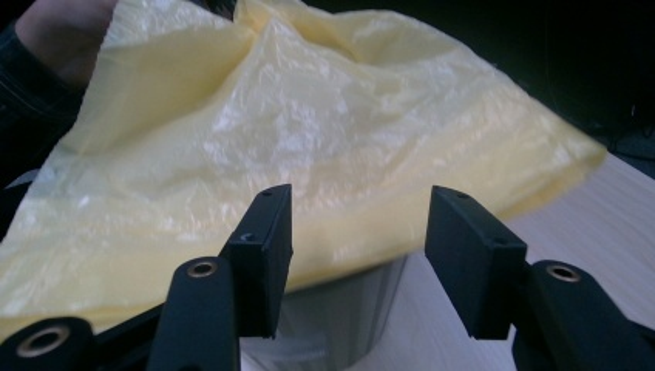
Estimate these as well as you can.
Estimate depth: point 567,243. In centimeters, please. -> Estimated at 34.3 cm.
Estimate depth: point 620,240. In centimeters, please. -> Estimated at 34.1 cm.
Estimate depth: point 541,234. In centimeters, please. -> Estimated at 35.4 cm.
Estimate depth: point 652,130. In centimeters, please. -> Estimated at 148.4 cm.
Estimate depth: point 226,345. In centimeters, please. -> Estimated at 4.9 cm.
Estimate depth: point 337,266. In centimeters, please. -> Estimated at 12.6 cm.
